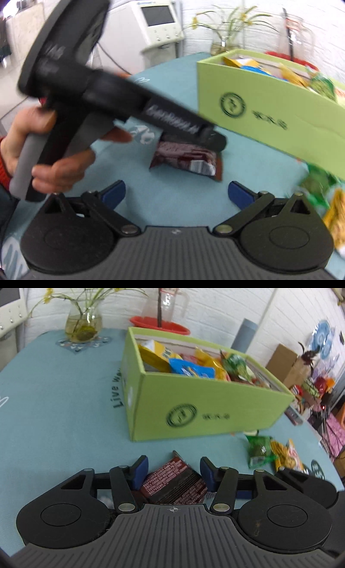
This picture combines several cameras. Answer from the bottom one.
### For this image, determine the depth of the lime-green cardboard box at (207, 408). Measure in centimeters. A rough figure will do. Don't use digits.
eighteen centimetres

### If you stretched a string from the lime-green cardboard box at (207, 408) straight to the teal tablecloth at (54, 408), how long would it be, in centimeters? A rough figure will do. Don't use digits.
twenty centimetres

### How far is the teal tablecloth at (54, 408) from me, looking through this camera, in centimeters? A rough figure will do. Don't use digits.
seventeen centimetres

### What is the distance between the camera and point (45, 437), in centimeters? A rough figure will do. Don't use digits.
fourteen centimetres

